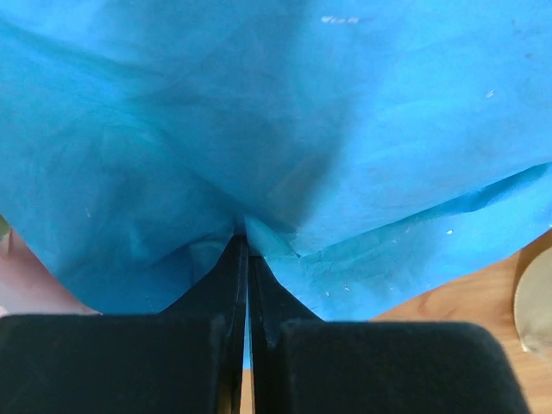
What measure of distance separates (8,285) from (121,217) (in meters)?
0.06

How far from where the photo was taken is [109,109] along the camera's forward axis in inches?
4.74

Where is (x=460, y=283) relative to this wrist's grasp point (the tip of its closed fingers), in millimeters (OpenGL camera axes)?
(94, -14, -24)

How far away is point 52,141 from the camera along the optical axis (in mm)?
116

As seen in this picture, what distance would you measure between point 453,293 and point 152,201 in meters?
0.14

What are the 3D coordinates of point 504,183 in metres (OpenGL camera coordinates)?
(0.090, 0.009, -0.152)

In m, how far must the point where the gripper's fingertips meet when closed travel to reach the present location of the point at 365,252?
0.05

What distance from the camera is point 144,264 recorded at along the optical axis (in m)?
0.14

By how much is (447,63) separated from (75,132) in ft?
0.41

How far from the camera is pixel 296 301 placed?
0.09 metres

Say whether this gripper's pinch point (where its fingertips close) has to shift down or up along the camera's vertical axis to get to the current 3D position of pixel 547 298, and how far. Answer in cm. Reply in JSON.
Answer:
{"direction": "down", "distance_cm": 2.3}

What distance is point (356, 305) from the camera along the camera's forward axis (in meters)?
0.16

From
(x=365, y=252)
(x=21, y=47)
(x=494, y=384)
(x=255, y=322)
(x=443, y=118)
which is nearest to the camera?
(x=494, y=384)

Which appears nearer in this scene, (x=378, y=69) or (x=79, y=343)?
(x=79, y=343)

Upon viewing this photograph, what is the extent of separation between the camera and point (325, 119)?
0.13 meters

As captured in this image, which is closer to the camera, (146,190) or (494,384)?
(494,384)

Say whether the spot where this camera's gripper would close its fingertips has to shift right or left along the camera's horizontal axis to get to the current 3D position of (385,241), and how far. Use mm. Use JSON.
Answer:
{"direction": "right", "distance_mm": 55}

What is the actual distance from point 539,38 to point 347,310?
118mm

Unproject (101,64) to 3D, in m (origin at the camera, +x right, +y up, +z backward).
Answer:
(-0.053, 0.044, -0.110)

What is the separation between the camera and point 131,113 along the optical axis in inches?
4.79

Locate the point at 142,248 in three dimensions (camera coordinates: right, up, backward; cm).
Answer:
(-4.9, -1.5, -13.4)

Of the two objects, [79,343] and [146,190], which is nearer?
[79,343]

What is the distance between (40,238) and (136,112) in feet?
0.18

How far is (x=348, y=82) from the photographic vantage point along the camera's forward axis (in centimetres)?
12.4

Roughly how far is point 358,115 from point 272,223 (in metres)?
0.05

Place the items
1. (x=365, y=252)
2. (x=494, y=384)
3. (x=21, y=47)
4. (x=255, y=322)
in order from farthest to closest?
(x=365, y=252)
(x=21, y=47)
(x=255, y=322)
(x=494, y=384)

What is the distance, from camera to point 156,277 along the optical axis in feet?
0.45
